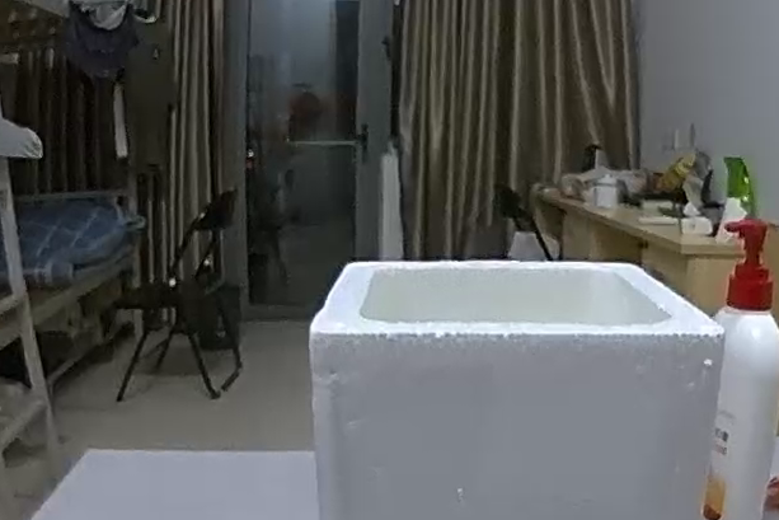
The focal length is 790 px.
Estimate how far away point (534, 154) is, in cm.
384.7
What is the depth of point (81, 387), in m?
2.869
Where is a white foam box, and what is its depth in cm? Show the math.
Pixel: (515, 427)
Edges: (316, 456), (710, 449)
Span in pixels = √((710 − 316)² + (456 − 449)²) = 394 px
Actual span ≈ 17.3 cm
Distance from the camera = focal length × actual span ÷ span in pixels = 790 × 17.3 ÷ 394 = 34.7 cm
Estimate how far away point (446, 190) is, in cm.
378.5
